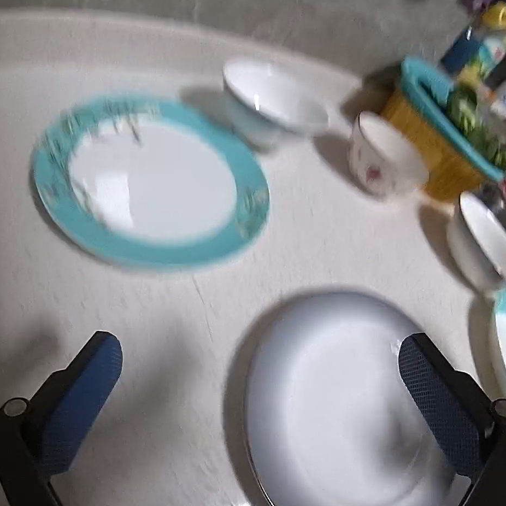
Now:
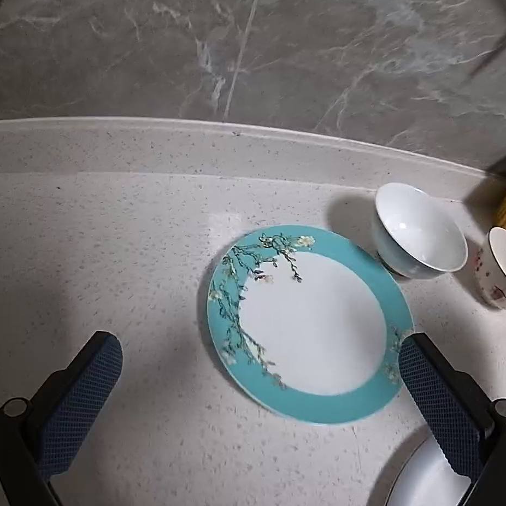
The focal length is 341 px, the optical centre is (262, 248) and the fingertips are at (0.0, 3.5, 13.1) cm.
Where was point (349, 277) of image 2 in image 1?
[196, 143]
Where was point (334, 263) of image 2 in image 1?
[181, 130]
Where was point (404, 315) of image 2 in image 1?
[259, 181]
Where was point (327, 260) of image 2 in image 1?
[173, 126]
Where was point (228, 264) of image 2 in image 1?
[64, 121]
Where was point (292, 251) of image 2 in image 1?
[135, 115]
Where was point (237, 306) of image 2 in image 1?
[68, 156]
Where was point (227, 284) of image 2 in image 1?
[61, 137]
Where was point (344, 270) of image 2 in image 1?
[191, 136]
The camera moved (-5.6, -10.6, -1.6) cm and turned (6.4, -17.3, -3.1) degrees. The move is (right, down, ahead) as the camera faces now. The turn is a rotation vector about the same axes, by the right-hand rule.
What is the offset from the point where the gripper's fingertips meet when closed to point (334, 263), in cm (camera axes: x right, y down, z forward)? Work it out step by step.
Same point in image 1: (181, 130)
Lens distortion: too large to triangulate
Depth by eye ≈ 36.9 cm
Right of the camera ≈ 8.0 cm
Down from the camera ≈ 1.7 cm
Offset = (right, down, depth) - fingertips = (8.0, 1.7, 36.9) - (0.0, 3.5, 13.1) = (8.0, -1.8, 23.8) cm
Between the fingers? no
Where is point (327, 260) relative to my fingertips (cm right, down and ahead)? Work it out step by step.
Same point in image 1: (173, 126)
Lens distortion: too large to triangulate
Depth by eye ≈ 36.9 cm
Right of the camera ≈ 7.2 cm
Down from the camera ≈ 1.3 cm
Offset = (right, down, depth) - fingertips = (7.2, 1.3, 36.9) - (0.0, 3.5, 13.1) = (7.2, -2.2, 23.8) cm
Between the fingers? no
